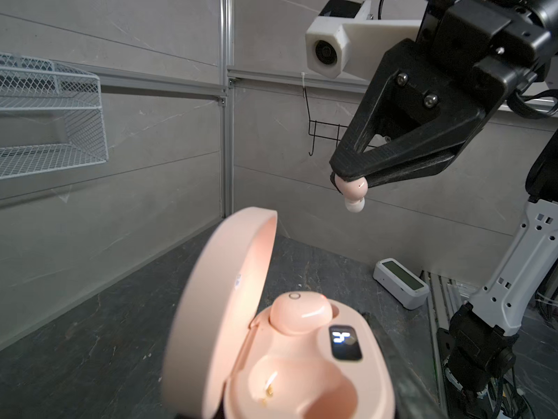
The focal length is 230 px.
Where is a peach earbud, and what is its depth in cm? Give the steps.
Pixel: (302, 311)
Edge pixels: (269, 316), (331, 309)
Apparent size = sqrt((331 - 269)^2 + (316 - 309)^2) = 62 px
True size: about 2.1 cm
Depth = focal length * true size / apparent size = 230 * 2.1 / 62 = 7.8 cm
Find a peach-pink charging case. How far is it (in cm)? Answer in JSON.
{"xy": [276, 374], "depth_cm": 6.0}
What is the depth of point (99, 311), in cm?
47.1
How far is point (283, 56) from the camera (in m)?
0.695
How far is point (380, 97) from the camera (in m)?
0.139
